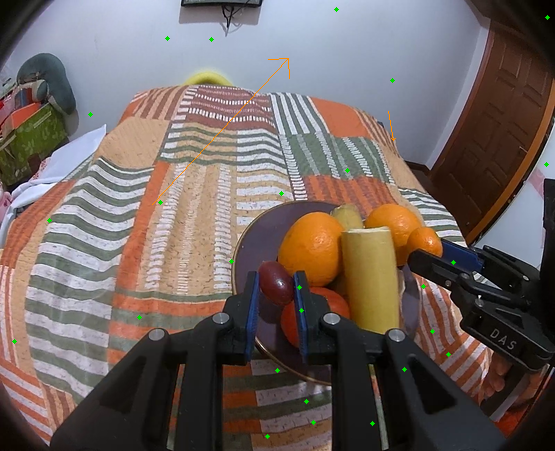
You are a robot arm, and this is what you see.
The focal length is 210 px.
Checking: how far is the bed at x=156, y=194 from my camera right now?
212 millimetres
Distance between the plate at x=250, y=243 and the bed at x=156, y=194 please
127 millimetres
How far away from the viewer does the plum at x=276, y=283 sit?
111 millimetres
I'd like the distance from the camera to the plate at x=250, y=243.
186 millimetres
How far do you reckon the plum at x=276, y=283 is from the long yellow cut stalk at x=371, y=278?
59 millimetres
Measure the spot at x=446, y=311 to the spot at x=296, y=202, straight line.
238 millimetres
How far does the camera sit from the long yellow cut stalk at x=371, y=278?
120 millimetres
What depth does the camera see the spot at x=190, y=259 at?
178 millimetres
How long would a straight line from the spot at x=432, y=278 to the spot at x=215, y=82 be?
1220 millimetres
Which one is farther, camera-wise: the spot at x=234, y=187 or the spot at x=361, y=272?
the spot at x=234, y=187
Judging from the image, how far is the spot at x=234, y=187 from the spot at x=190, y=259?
115 millimetres
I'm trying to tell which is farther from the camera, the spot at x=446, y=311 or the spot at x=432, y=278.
the spot at x=446, y=311
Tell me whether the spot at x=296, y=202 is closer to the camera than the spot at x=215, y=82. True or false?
true
